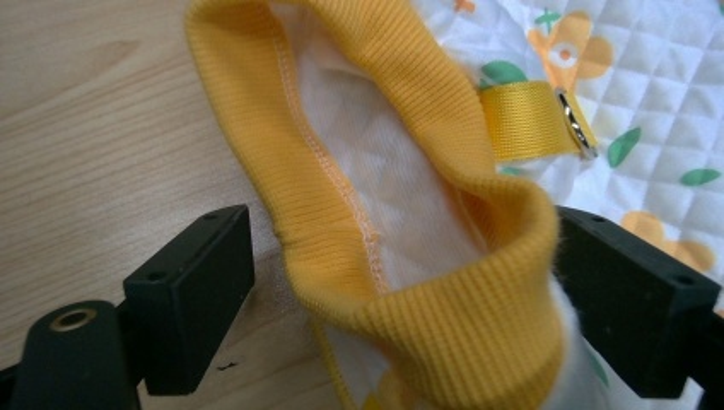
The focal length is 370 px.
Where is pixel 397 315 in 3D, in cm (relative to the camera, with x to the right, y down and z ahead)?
(0.5, 1.5, 5.2)

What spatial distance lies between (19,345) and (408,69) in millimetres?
120

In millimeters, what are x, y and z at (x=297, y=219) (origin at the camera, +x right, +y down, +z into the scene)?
(-14, 3, 81)

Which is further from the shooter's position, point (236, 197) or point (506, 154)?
point (236, 197)

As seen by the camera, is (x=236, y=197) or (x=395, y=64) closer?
(x=395, y=64)

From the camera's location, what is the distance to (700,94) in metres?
0.107

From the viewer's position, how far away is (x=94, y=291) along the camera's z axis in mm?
101

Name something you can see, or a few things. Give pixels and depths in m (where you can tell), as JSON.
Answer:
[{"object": "metal ring", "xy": [578, 123]}, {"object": "raised yellow ribbed cuff", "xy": [478, 316], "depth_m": 0.051}]

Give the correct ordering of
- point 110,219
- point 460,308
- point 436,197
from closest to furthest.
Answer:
1. point 460,308
2. point 436,197
3. point 110,219

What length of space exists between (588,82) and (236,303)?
12.3 centimetres

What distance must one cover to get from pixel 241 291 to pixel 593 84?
0.400 feet

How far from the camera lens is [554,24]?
11.9 centimetres

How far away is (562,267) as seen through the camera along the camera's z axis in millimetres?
82

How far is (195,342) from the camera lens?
0.065 metres

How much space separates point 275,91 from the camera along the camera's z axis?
9.9cm

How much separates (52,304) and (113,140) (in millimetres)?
51

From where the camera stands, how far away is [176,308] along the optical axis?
0.197ft

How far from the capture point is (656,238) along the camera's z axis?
0.340 feet
